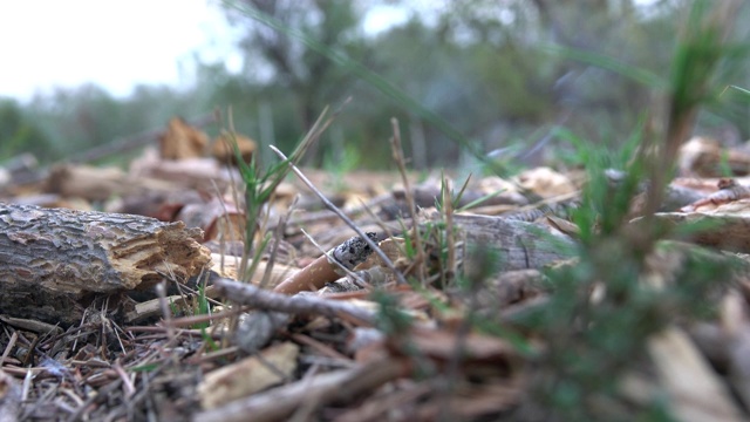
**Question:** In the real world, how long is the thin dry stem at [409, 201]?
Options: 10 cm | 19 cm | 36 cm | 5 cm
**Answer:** 5 cm

